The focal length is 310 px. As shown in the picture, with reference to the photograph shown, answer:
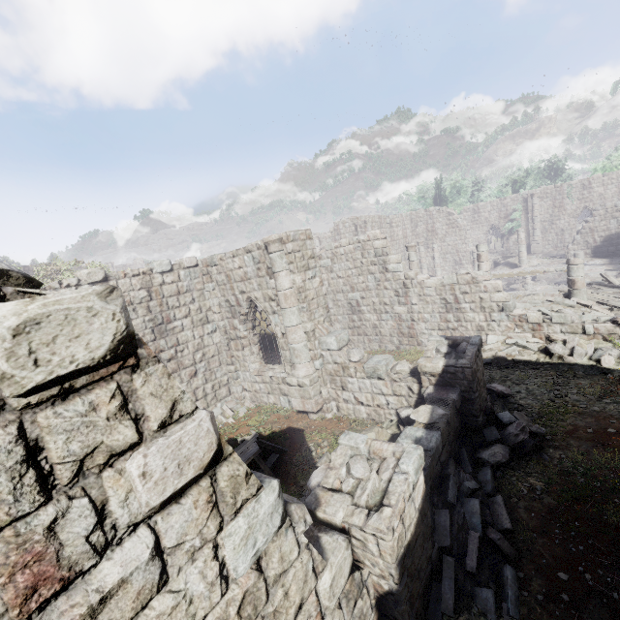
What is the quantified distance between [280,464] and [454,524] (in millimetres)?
4888

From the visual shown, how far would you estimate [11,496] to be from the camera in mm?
1459

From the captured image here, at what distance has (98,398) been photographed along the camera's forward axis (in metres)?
1.76

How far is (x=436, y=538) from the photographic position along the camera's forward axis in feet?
17.4

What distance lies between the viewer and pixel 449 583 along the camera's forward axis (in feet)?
15.3

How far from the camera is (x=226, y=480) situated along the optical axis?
2402 mm

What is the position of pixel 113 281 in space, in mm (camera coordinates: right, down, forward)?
(-6541, -953, 10336)

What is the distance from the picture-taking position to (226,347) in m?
13.3

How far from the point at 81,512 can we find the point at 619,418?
10741mm

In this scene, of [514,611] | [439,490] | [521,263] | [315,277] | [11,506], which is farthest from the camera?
[521,263]

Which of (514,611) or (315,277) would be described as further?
(315,277)

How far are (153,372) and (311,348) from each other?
339 inches

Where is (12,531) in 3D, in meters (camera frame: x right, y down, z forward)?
(-1.40, 1.04, 1.46)

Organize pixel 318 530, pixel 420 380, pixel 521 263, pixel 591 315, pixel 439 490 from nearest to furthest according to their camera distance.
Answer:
pixel 318 530 → pixel 439 490 → pixel 420 380 → pixel 591 315 → pixel 521 263

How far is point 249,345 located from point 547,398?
33.8 ft

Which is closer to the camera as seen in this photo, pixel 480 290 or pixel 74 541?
pixel 74 541

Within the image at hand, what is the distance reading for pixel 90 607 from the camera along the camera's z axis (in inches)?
66.2

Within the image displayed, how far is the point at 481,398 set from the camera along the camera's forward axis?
8.09m

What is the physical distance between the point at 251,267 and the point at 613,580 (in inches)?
434

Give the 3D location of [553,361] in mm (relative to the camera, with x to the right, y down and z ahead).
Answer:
(8559, 1821, 10891)

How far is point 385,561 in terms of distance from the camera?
3.85 m

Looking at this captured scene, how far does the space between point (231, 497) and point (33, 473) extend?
1346mm
